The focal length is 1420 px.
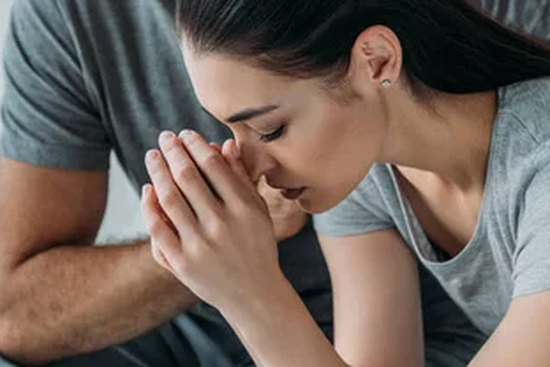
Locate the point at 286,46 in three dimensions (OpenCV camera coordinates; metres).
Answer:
(0.01, -0.11, 1.17)

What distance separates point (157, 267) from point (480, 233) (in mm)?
425

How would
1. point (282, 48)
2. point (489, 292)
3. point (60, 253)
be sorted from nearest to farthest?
1. point (282, 48)
2. point (489, 292)
3. point (60, 253)

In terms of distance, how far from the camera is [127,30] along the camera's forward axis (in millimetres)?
1679

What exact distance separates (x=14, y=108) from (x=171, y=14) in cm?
22

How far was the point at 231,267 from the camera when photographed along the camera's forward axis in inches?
48.5

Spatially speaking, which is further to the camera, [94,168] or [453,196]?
[94,168]

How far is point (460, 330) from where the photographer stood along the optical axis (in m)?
1.65

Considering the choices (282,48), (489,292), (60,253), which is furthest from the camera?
(60,253)

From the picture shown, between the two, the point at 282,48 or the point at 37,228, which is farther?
the point at 37,228

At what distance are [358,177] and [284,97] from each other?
119 mm

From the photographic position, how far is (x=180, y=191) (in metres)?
1.26

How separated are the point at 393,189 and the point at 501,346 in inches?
9.9

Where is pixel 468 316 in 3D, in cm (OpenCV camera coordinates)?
(22, 15, 160)

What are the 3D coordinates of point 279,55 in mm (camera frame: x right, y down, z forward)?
(4, -105, 1172)

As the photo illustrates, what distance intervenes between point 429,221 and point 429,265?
46 mm

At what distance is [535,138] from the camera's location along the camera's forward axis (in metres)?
1.25

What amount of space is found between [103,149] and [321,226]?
36 centimetres

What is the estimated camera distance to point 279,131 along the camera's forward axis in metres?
1.22

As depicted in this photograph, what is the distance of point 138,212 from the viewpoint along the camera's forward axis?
2.10 metres

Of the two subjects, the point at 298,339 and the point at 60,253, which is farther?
the point at 60,253

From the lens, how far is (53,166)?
167 cm

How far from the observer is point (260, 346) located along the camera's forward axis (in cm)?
124
